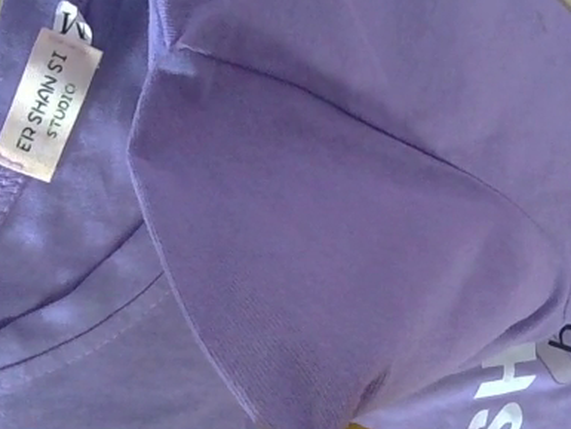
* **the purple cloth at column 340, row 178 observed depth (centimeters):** 18
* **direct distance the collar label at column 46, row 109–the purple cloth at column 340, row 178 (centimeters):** 9
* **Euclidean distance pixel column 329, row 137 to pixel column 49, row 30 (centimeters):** 8
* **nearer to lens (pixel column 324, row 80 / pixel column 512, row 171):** pixel column 324, row 80
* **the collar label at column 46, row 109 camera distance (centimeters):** 17
